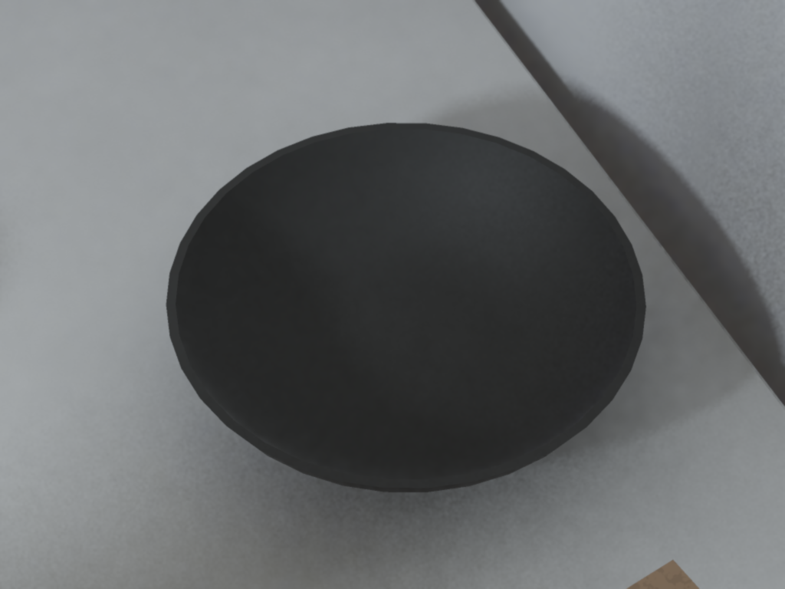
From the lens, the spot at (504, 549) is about 54.4 centimetres away.
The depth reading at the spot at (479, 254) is 61.2 centimetres.
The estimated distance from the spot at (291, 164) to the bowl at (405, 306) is 6.2 centimetres.
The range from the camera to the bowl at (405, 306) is 60.2 centimetres.
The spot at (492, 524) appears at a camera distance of 55.0 centimetres.
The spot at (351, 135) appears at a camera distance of 61.0 centimetres.
